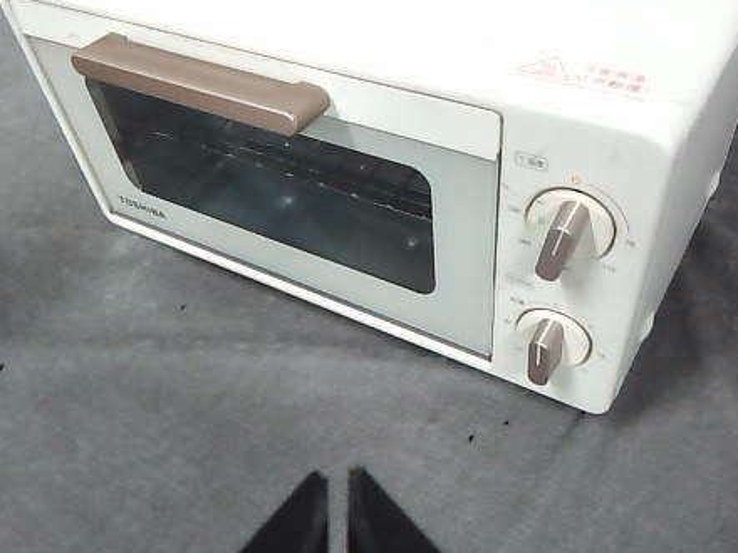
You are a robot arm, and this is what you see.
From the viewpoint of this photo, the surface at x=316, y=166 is 0.477 meters away.
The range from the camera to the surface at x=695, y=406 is 0.424 meters.
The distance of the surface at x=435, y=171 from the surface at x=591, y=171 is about 0.073 meters.
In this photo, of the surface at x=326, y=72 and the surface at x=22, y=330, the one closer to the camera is the surface at x=326, y=72.
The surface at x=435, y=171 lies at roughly 0.339 meters from the camera.
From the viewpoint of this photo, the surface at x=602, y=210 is 0.298 meters away.
